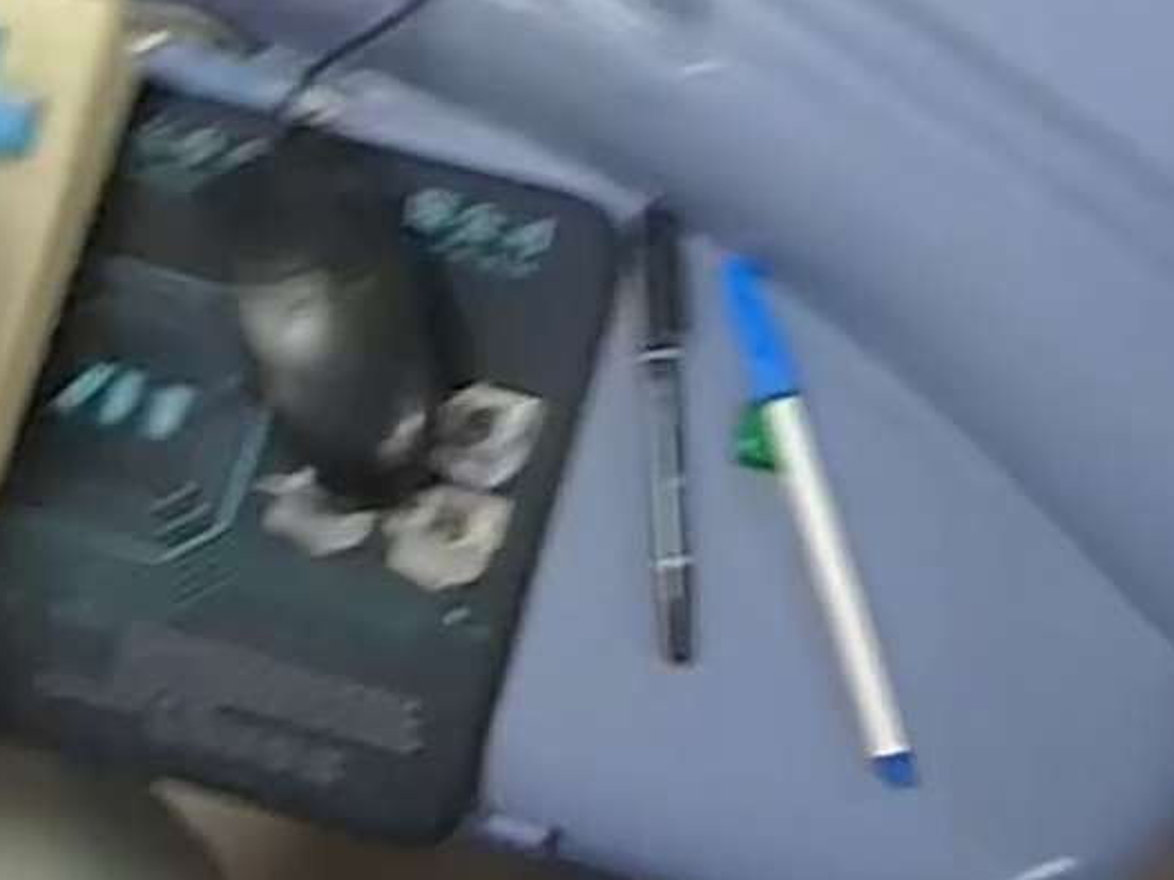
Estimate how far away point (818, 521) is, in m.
0.462
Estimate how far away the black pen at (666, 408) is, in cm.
47.4
